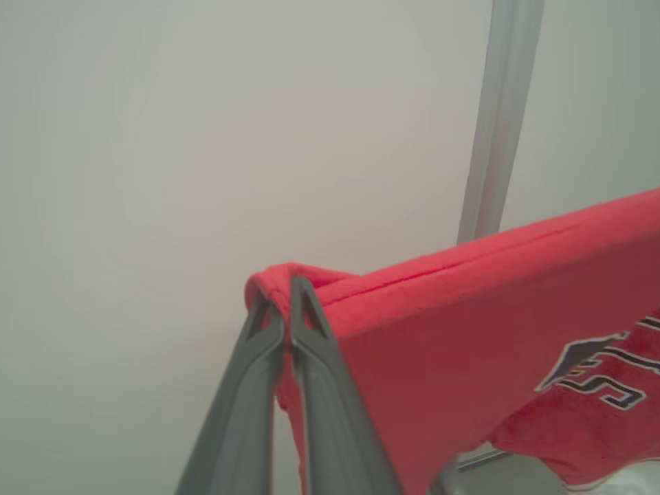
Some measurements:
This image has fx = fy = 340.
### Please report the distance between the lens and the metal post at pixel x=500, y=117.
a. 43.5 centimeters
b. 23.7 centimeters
a.

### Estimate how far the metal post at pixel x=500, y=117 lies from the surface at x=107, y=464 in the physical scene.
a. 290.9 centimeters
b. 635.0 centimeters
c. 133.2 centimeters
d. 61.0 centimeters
d.

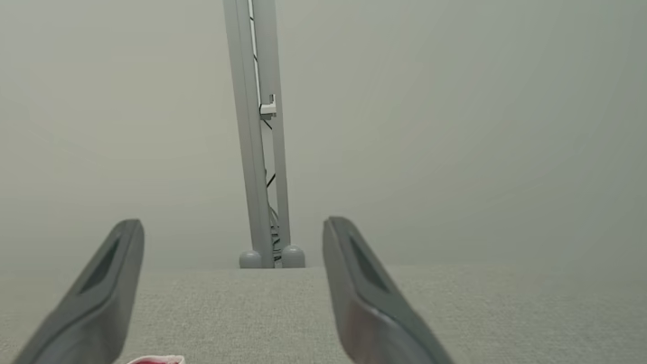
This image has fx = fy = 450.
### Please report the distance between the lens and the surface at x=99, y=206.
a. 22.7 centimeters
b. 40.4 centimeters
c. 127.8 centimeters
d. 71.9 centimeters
d.

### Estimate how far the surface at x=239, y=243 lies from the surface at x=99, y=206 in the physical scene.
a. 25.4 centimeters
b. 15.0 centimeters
a.

